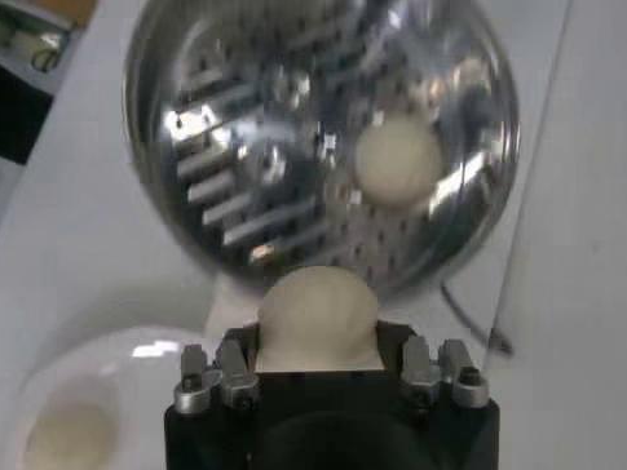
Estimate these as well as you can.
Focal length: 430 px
[request] Can you tell how far the cream-white baozi @ column 318, row 320 is from the camera? I need it in cm.
[reply] approximately 21.2 cm
[request] Could you work out the distance between the point at column 317, row 158 and the cream-white baozi @ column 318, row 320? I need it in cm.
[reply] approximately 19.5 cm
[request] Compare the depth of the point at column 625, row 297 and the point at column 463, row 25. Which is farther?
[reply] the point at column 625, row 297
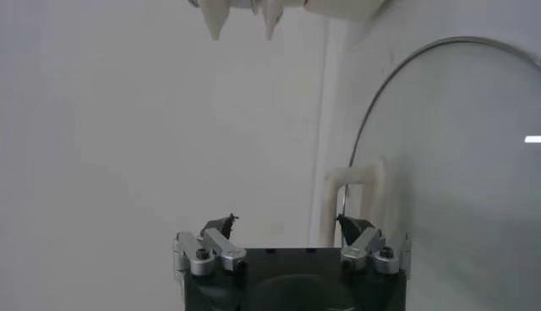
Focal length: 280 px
[request] Can you tell how far the point at column 120, row 227 is from the camera? I need it in cm.
[reply] approximately 53.3 cm
[request] Could you work out the distance between the point at column 257, row 233 and the point at column 9, row 86? I need it in cm.
[reply] approximately 53.3 cm
[request] Compare the depth of the point at column 390, row 215 and the point at column 257, row 233. Which is farther?
[reply] the point at column 257, row 233
